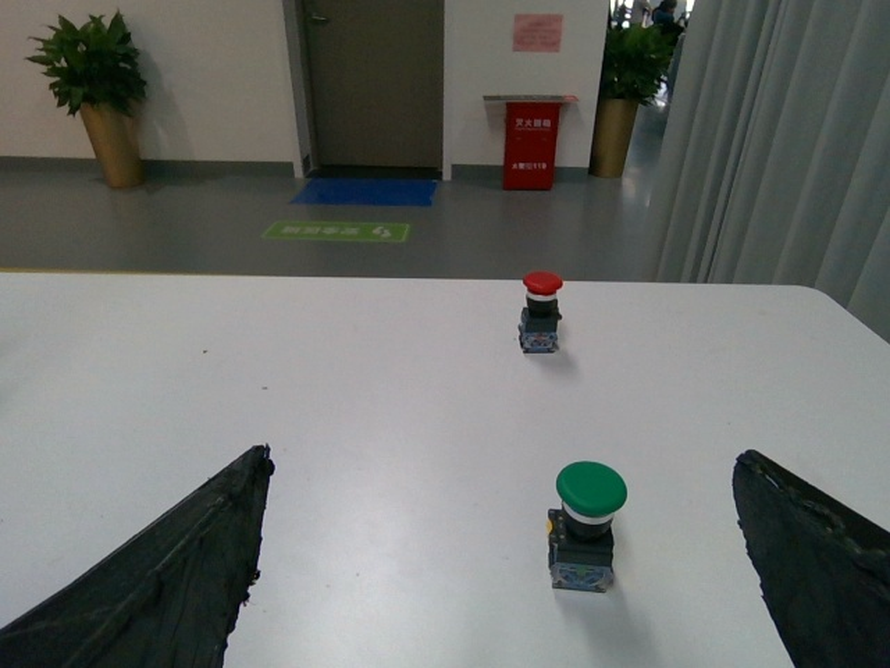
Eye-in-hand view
Relative to the hand, does the red-capped button at pixel (543, 309) fall on the left or right?
right
How far does the arm still need to advance before the fingertips are even with the green-capped button at pixel (590, 522), in m? Just the number.
0.129
how far in front of the tool tip is the red-capped button at pixel (543, 309), along the approach
[m] Just the number.
0.398
how much do we translate the arm in the plane normal to the approach direction to target the green-capped button at pixel (590, 522)
[m]
right 0.068, down 0.159
